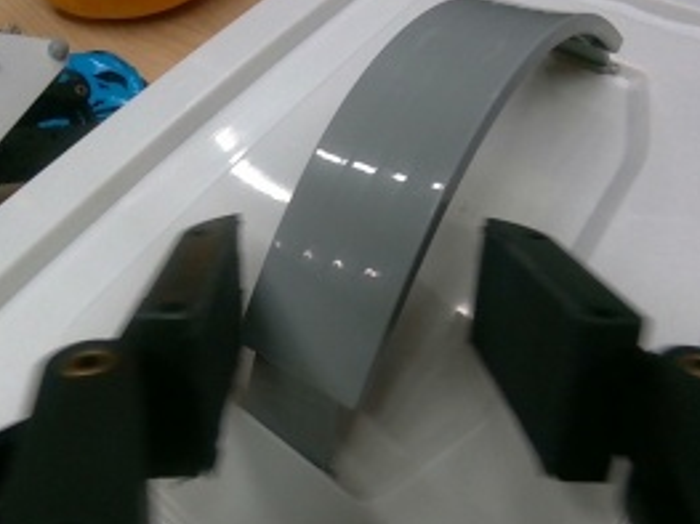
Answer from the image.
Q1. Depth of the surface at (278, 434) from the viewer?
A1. Around 0.101 m.

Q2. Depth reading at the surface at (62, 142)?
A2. Around 0.240 m.

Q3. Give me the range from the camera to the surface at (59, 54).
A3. Its depth is about 0.183 m.

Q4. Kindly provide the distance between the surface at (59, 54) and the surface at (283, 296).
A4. My estimate is 0.147 m.

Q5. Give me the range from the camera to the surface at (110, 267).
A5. I'd say 0.133 m.

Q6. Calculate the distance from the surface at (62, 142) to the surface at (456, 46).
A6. Straight line: 0.196 m.

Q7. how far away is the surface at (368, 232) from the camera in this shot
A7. Roughly 0.100 m.

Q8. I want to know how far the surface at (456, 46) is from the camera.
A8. Somewhere near 0.108 m.

